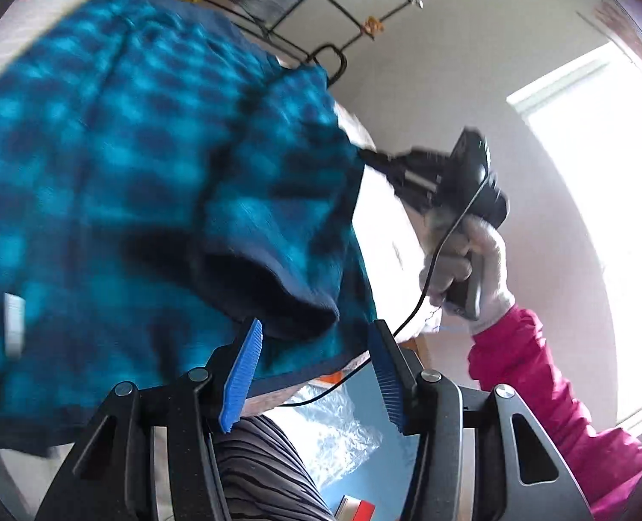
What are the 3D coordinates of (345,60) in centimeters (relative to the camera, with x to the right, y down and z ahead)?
(12.1, -93.0, 95.5)

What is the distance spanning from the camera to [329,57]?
1.07 metres

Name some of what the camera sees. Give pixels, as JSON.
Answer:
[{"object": "dark-lined cuff", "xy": [279, 295]}]

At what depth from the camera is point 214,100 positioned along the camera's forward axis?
23.0cm

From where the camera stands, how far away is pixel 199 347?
0.13m

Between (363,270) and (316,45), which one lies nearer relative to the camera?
(363,270)

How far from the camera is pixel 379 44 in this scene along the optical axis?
118.4 cm

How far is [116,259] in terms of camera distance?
0.368 feet

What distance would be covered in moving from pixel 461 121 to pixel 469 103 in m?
0.11

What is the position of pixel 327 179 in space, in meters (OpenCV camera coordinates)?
(0.008, -0.091, 0.284)

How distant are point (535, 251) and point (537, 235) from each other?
0.207 ft

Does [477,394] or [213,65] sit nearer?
[477,394]

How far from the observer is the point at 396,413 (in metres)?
0.07

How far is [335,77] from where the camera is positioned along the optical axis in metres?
0.98

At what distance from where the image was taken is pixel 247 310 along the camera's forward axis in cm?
16.0

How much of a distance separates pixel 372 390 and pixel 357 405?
0.307 ft

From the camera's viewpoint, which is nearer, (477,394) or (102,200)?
(477,394)

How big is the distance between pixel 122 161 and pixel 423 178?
0.29 m
